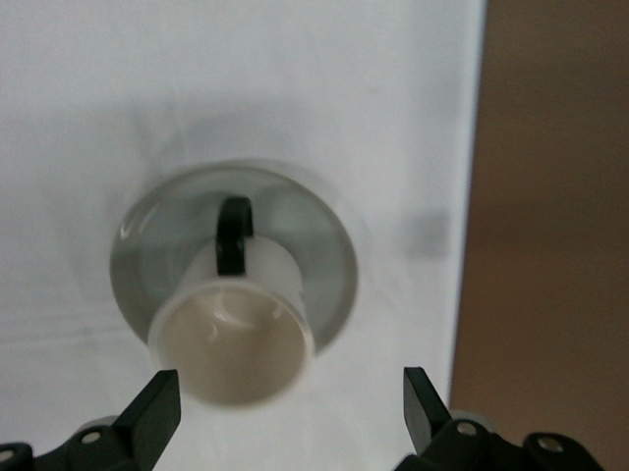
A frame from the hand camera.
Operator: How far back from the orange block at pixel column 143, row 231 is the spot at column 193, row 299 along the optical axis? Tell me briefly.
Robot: I don't see any orange block in this image.
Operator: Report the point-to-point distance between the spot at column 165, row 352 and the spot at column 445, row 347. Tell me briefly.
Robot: roughly 23.0 cm
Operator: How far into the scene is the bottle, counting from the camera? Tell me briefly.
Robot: The camera can't see the bottle from here.
